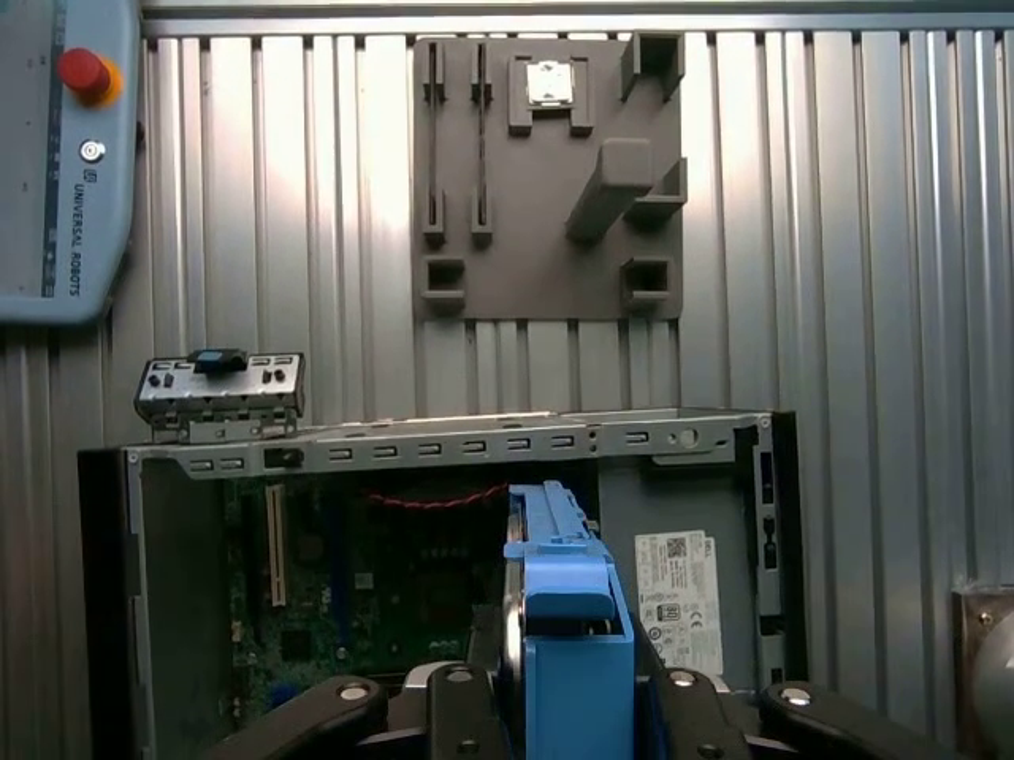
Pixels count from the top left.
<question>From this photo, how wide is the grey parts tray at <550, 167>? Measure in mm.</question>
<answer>Close to 202 mm.</answer>
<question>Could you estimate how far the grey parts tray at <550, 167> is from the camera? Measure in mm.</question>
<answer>About 482 mm.</answer>
